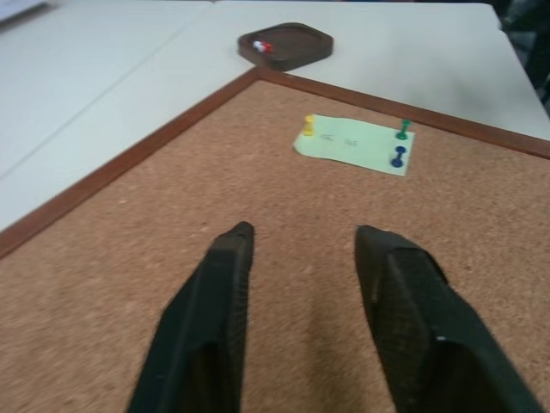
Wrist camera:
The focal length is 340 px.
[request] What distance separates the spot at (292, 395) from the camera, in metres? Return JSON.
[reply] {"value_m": 0.126}
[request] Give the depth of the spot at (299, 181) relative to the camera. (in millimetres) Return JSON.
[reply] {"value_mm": 210}
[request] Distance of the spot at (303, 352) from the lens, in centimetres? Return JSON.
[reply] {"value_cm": 13.7}
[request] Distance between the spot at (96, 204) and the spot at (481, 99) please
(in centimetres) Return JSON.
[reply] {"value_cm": 31.6}
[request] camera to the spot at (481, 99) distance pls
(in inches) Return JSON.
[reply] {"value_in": 11.6}
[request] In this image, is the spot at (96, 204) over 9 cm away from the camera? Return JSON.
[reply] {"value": true}
